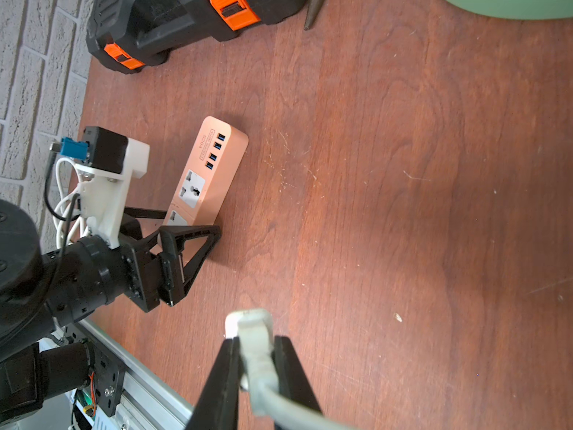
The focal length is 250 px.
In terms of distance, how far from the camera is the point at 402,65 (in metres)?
0.21

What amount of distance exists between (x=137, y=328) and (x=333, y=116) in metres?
0.37

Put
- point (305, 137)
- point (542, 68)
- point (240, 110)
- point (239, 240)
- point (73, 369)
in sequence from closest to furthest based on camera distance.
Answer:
1. point (542, 68)
2. point (305, 137)
3. point (239, 240)
4. point (240, 110)
5. point (73, 369)

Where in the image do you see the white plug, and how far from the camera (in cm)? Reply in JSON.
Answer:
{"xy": [247, 321], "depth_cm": 9.1}

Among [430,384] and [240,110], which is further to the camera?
[240,110]

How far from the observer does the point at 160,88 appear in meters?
0.38

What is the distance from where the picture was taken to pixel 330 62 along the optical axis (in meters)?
0.25

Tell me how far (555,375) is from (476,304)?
45 millimetres

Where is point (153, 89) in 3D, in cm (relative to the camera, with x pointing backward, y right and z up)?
(-39.1, -22.1, 19.3)

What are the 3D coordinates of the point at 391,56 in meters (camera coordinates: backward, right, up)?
(-0.218, 0.086, 0.123)

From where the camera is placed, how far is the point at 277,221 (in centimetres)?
25.5

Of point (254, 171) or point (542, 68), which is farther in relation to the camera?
point (254, 171)

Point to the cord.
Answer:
(300, 417)

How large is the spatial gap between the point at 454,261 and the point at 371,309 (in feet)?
0.21

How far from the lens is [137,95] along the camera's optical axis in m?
0.41

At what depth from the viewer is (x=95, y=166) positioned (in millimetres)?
191

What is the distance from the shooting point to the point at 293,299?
239 millimetres

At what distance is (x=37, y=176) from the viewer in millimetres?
524

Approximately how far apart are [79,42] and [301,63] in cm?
65.4
